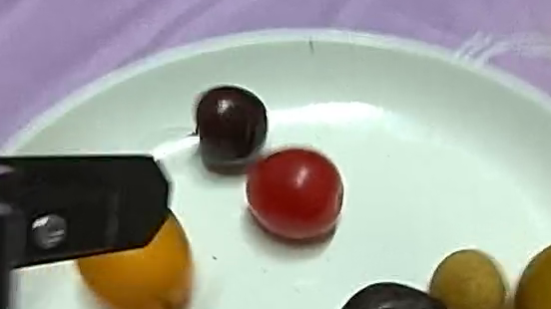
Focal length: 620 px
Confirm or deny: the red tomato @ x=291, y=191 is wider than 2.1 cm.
yes
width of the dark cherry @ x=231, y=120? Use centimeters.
2.5 cm
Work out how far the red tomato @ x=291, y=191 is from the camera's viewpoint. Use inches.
7.7 in
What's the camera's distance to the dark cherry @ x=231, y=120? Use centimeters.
21.3 cm
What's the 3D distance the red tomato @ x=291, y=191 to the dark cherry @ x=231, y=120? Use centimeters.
3.7 cm
